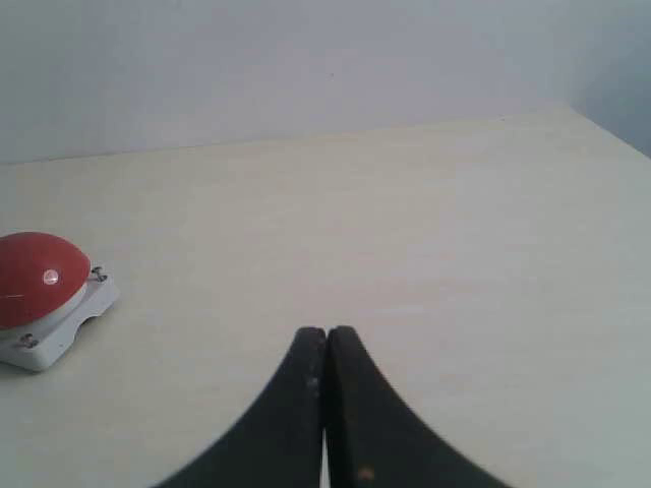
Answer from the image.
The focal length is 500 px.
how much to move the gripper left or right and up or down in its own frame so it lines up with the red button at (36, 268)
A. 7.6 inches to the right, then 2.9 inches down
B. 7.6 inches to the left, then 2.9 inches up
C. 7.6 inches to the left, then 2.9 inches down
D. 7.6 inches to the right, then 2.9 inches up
C
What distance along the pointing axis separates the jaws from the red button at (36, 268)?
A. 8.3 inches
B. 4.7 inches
A
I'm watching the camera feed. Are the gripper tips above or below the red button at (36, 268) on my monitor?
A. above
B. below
B
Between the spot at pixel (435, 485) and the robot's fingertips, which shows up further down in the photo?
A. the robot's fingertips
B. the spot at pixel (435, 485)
B
